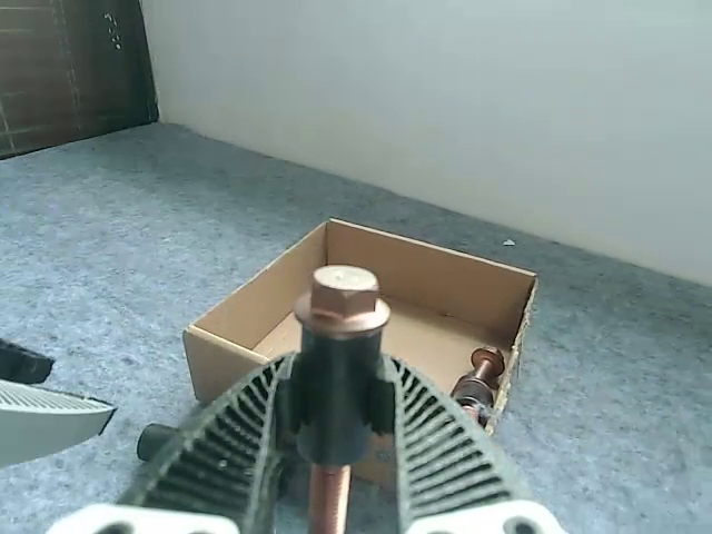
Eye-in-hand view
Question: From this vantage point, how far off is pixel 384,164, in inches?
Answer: 21.1

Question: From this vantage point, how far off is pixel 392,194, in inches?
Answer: 21.2

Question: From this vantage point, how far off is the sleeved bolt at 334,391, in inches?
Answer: 4.2

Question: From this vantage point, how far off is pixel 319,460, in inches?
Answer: 4.5

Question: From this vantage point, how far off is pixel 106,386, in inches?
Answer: 11.3

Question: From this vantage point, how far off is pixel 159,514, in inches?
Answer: 2.8

